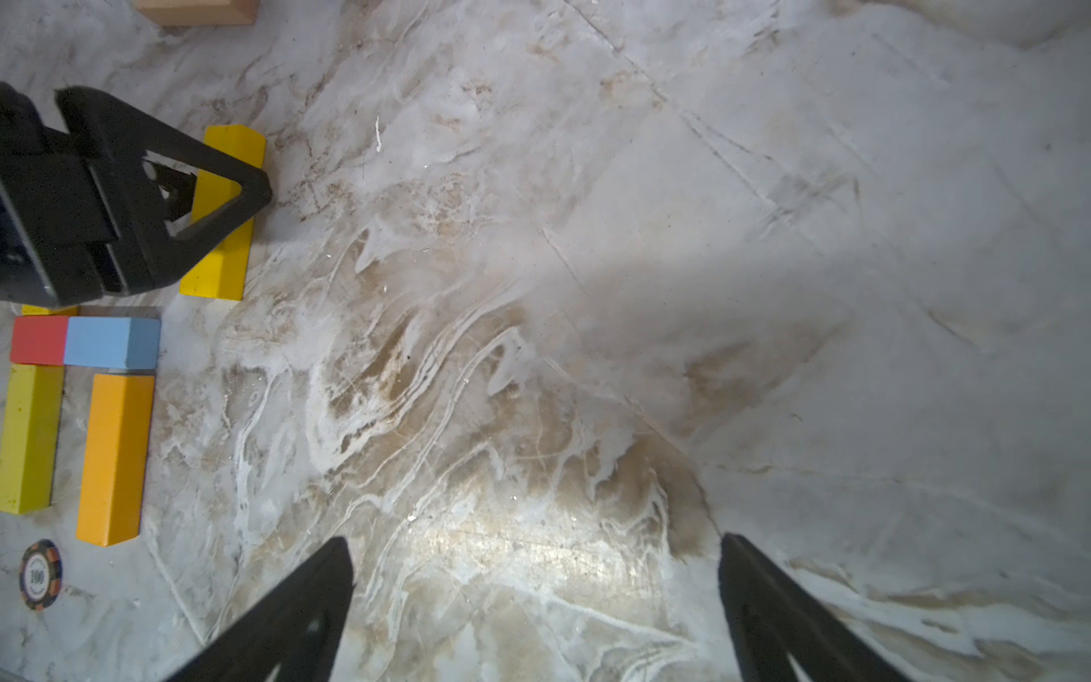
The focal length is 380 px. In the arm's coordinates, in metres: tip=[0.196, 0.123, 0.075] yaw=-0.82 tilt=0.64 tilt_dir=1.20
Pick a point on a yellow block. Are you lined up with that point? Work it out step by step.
Yellow block: pixel (119, 422)
Where the gripper would land if lowered straight down: (589, 490)
Gap right in the image ≈ -0.267 m
Gap up in the image ≈ 0.018 m
Image right, in the arm's axes = (cos(yaw), sin(yaw)) = (cos(-0.82), sin(-0.82)) = (0.682, -0.731)
Image up, in the arm's axes = (-sin(yaw), cos(yaw)) = (0.731, 0.682)
Move = gap right * image right + gap up * image up = -0.267 * (0.682, -0.731) + 0.018 * (0.731, 0.682) = (-0.169, 0.207) m
Goal = tip + move = (0.196, 0.123) + (-0.169, 0.207) = (0.027, 0.330) m
Distance to move = sqrt((-0.169)^2 + 0.207^2) = 0.267 m
Lined up (within 0.02 m)? 0.267 >= 0.02, so no
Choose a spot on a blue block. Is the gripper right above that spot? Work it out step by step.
Blue block: pixel (108, 342)
Where the gripper would land if lowered straight down: (589, 490)
Gap right in the image ≈ -0.282 m
Gap up in the image ≈ 0.060 m
Image right, in the arm's axes = (cos(yaw), sin(yaw)) = (cos(-0.82), sin(-0.82)) = (0.682, -0.731)
Image up, in the arm's axes = (-sin(yaw), cos(yaw)) = (0.731, 0.682)
Move = gap right * image right + gap up * image up = -0.282 * (0.682, -0.731) + 0.060 * (0.731, 0.682) = (-0.148, 0.247) m
Goal = tip + move = (0.196, 0.123) + (-0.148, 0.247) = (0.048, 0.370) m
Distance to move = sqrt((-0.148)^2 + 0.247^2) = 0.288 m
Lined up (within 0.02 m)? 0.288 >= 0.02, so no
